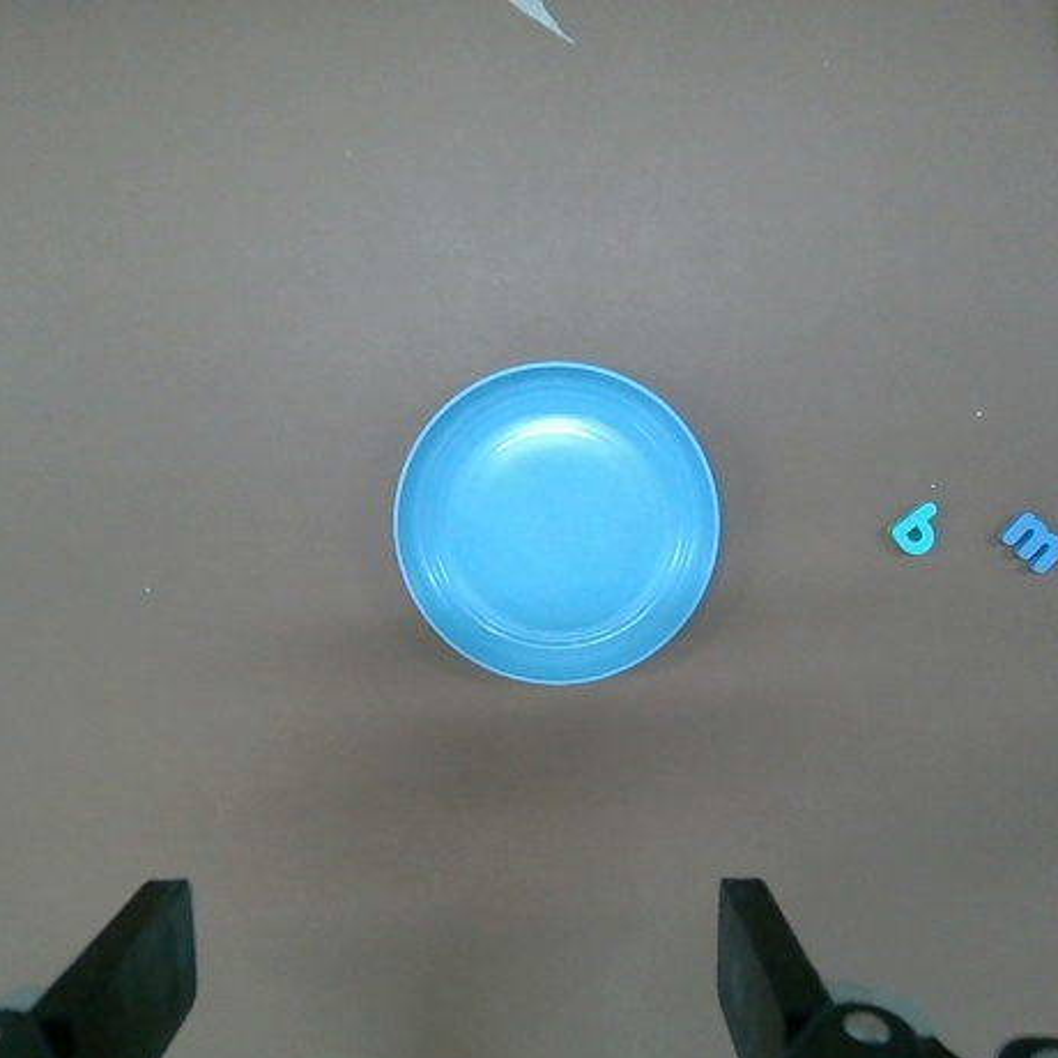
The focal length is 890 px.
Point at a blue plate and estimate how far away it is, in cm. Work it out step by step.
Pixel: (557, 495)
Opposite edges: (396, 524), (718, 524)
Apparent size = 718 - 396 = 322 px
Physical size ≈ 19.5 cm
Distance = focal length × physical size / apparent size = 890 × 19.5 / 322 = 53.9 cm
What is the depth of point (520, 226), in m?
0.537
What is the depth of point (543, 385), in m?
0.538
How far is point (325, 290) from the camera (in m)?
0.547
